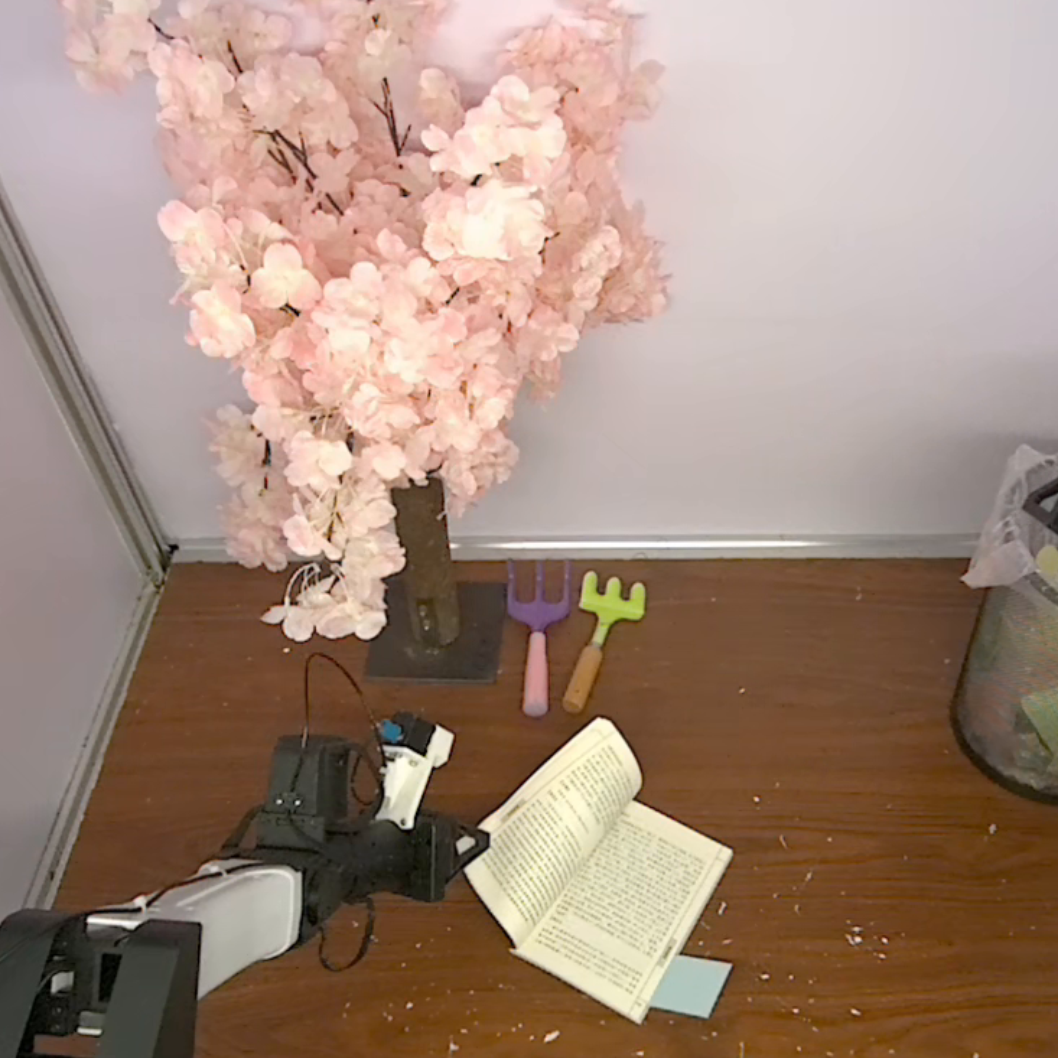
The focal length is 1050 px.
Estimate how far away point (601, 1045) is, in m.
0.87
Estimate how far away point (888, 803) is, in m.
1.02
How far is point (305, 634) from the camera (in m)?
0.79
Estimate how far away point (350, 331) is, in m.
0.62
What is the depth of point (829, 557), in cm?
123.9
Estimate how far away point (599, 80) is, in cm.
79.0
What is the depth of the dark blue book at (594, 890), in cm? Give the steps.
Edges: (515, 958), (673, 823)
True size ≈ 19.2 cm
Size in the image = √((673 - 515)² + (958 - 823)²) = 208 px
Distance from the camera = focal length · true size / size in the image = 1050 · 19.2 / 208 = 96.9 cm
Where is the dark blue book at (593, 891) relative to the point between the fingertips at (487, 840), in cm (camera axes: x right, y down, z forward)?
9.5, 5.0, 2.0
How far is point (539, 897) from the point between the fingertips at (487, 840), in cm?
6.9
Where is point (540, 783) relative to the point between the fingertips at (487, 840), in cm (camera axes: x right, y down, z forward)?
4.7, -4.9, 1.6
